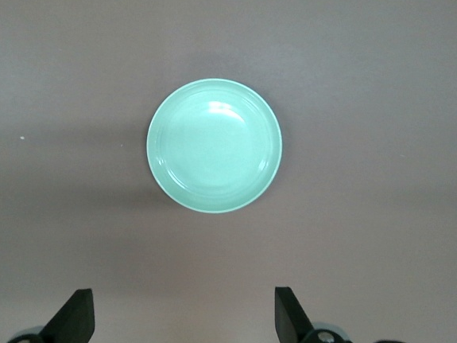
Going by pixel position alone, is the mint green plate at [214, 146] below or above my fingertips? Above
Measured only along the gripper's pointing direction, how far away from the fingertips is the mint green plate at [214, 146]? About 31.9 centimetres
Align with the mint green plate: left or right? Right
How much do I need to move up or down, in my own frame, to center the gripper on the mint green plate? 7.7 centimetres up
